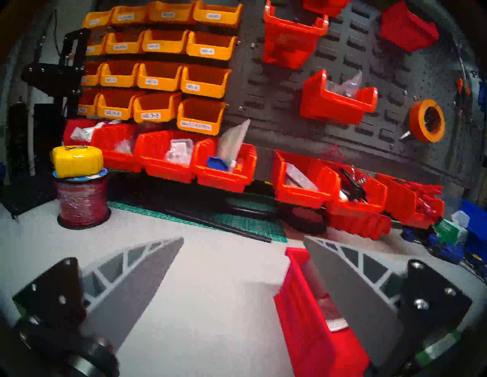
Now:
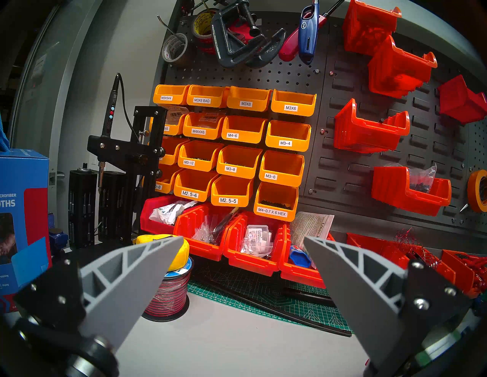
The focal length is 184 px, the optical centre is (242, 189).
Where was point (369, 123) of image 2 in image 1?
[282, 21]
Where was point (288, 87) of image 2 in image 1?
[216, 3]
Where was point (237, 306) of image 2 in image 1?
[160, 217]
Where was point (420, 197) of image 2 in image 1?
[338, 100]
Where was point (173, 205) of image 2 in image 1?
[96, 125]
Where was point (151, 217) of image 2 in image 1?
[72, 137]
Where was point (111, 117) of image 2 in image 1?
[41, 44]
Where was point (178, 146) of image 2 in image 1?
[101, 65]
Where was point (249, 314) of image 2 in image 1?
[171, 222]
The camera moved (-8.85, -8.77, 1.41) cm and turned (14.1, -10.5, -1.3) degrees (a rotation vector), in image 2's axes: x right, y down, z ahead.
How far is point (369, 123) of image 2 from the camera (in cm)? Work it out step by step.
Same point in image 1: (282, 21)
Lens distortion: too large to triangulate
Estimated depth ≈ 27.8 cm
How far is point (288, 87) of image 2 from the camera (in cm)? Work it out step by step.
Same point in image 1: (216, 3)
Lens distortion: too large to triangulate
Estimated depth ≈ 45.1 cm
